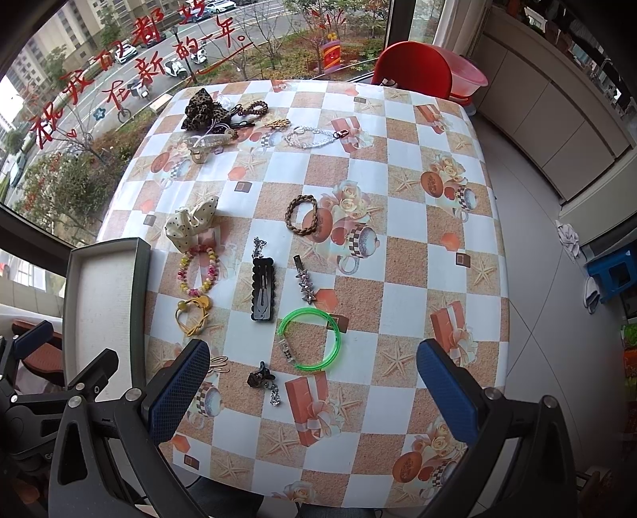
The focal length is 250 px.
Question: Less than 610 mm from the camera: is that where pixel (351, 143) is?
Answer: yes

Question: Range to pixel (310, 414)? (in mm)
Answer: About 270 mm from the camera.

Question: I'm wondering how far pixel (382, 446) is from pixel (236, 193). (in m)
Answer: Just about 0.423 m.

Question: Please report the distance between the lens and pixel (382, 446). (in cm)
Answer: Somewhere near 25.1 cm.

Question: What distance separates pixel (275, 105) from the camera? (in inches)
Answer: It's 16.4 in away.

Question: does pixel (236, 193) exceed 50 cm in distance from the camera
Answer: no

